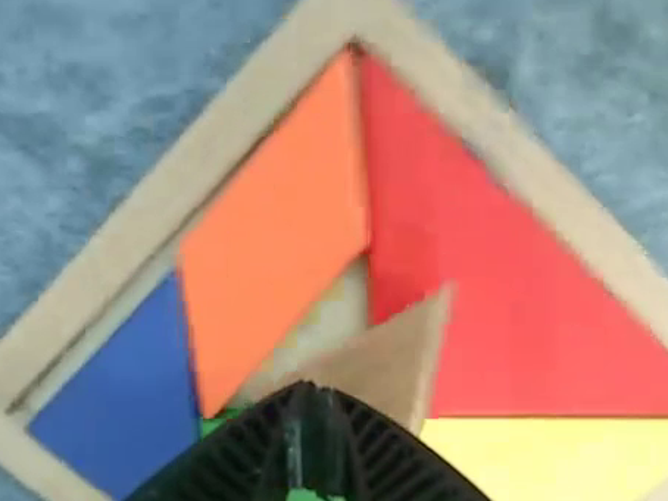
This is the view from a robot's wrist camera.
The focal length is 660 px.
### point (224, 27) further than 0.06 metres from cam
Yes

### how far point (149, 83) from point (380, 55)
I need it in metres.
0.044 metres or so.

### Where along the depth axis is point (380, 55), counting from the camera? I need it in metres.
Maybe 0.116 metres.

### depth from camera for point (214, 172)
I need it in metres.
0.121 metres, roughly.

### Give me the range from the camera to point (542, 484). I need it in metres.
Approximately 0.130 metres.

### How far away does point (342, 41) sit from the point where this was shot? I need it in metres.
0.116 metres from the camera.

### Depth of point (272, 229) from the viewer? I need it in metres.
It's roughly 0.122 metres from the lens.

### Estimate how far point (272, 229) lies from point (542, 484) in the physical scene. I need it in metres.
roughly 0.074 metres

